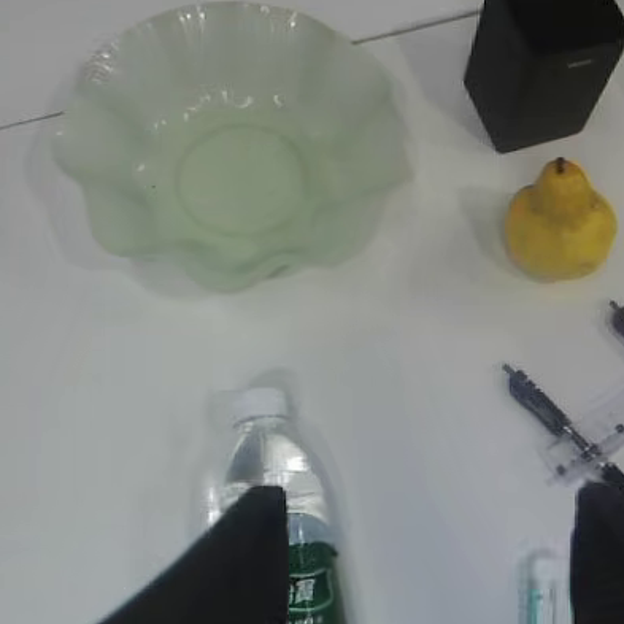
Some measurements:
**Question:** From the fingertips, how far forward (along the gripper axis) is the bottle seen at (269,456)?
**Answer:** 30.5 centimeters.

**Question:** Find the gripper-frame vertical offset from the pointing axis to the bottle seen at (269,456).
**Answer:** 16.1 centimeters down.

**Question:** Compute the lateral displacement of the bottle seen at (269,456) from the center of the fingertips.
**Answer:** 9.1 centimeters left.

